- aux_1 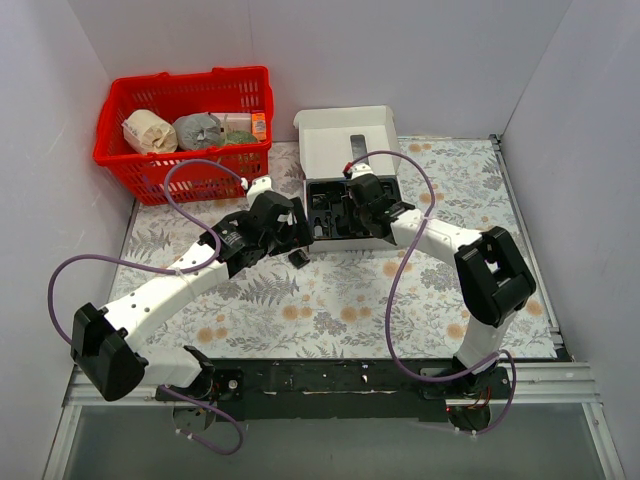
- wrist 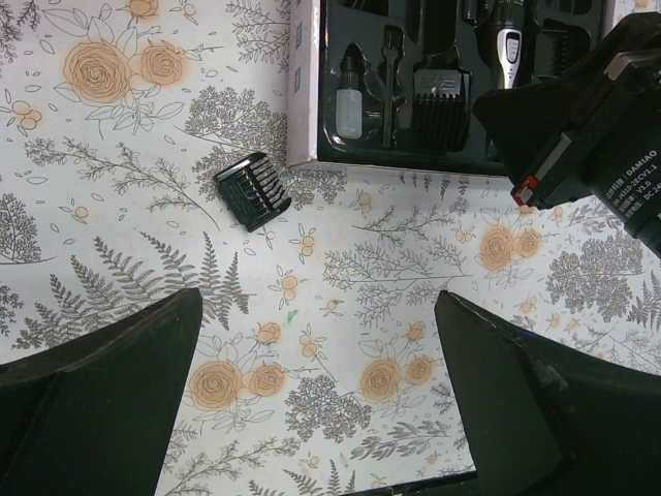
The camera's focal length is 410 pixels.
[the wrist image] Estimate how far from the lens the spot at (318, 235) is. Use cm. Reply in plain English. It's about 33.3 centimetres away.
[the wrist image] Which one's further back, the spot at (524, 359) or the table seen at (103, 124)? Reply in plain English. That would be the table seen at (103, 124).
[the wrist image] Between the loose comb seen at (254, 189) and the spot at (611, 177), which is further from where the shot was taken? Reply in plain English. The loose comb seen at (254, 189) is more distant.
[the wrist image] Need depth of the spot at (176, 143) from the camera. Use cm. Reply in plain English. I'd say 28.7 centimetres.
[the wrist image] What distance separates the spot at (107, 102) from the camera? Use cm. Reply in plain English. Roughly 27.0 centimetres.
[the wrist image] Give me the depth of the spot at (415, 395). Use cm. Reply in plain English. It's 38.6 centimetres away.
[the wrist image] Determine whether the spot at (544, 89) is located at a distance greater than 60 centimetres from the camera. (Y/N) N.
